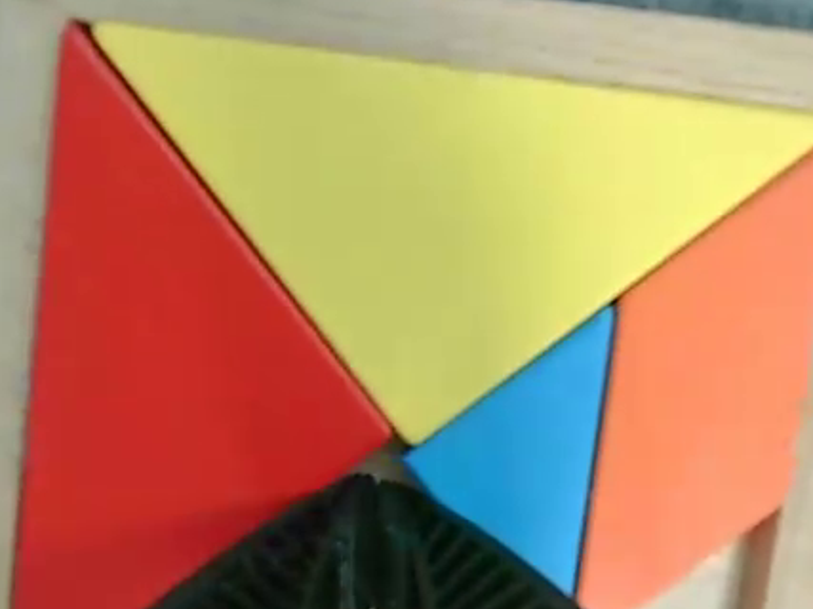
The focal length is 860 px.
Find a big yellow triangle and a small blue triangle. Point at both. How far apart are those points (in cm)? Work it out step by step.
Big yellow triangle: at (452, 214), depth ≈ 10.9 cm
Small blue triangle: at (511, 465), depth ≈ 11.2 cm
Difference in the image plane ≈ 3.3 cm
Depth difference = 11.2 − 10.9 = 0.3 cm
Straight-line distance = √(difference in the image plane² + depth difference²) = √(3.3² + 0.3²) = 3.3 cm
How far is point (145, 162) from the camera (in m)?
0.111
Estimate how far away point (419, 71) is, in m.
0.109
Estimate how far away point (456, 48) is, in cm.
10.9
